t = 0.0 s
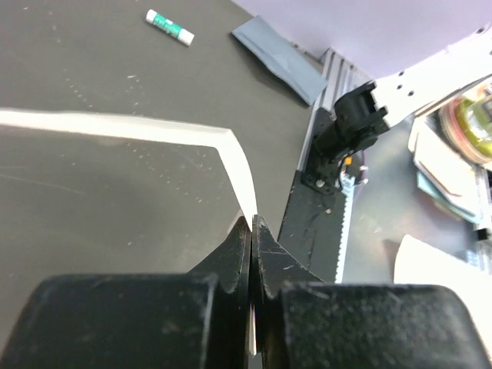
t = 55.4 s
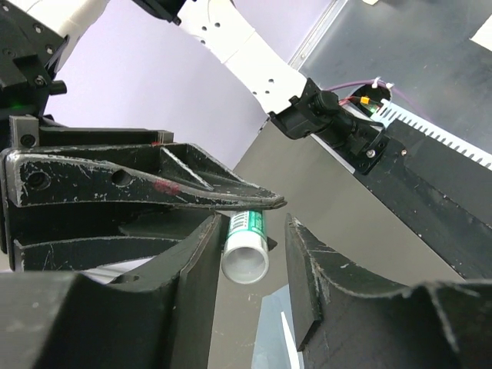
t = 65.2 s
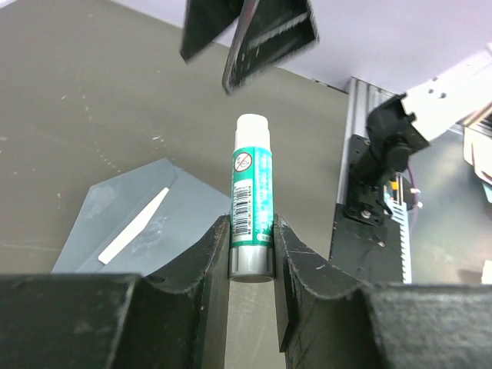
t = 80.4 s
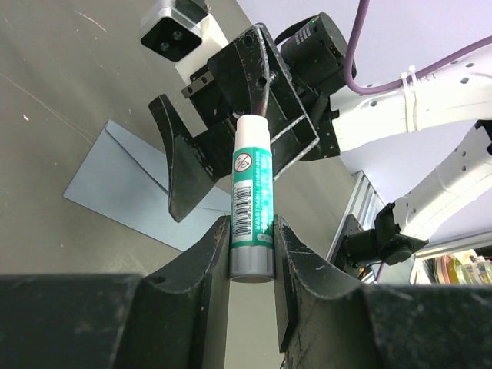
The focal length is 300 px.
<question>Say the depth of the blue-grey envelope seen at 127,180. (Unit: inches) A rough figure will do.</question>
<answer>13</answer>
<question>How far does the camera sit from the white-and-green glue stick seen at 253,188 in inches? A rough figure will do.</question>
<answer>5</answer>
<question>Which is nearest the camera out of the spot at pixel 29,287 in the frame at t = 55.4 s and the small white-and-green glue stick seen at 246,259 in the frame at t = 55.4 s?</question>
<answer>spot at pixel 29,287 in the frame at t = 55.4 s</answer>
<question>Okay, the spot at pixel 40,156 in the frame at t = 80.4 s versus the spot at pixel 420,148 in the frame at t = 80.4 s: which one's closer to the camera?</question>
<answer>spot at pixel 40,156 in the frame at t = 80.4 s</answer>
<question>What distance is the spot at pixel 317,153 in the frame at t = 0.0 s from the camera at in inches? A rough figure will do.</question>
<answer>22</answer>
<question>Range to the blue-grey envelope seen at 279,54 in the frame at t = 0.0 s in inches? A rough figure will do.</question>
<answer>25</answer>
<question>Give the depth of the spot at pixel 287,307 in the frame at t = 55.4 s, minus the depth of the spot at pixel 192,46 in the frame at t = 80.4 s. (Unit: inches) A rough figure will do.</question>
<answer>10</answer>
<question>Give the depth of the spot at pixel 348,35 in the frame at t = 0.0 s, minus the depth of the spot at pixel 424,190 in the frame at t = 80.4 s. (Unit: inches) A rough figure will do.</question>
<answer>10</answer>
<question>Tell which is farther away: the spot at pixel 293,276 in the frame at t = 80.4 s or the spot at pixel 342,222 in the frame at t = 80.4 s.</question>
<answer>spot at pixel 342,222 in the frame at t = 80.4 s</answer>
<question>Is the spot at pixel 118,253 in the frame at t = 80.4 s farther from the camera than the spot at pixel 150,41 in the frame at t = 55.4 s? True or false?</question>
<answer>false</answer>
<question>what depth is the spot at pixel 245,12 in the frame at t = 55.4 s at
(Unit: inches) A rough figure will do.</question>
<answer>26</answer>
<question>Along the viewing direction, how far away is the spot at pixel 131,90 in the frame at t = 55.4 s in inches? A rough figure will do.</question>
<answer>27</answer>
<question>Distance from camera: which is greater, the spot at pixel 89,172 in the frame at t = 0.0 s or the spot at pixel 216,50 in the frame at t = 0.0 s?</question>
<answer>spot at pixel 216,50 in the frame at t = 0.0 s</answer>
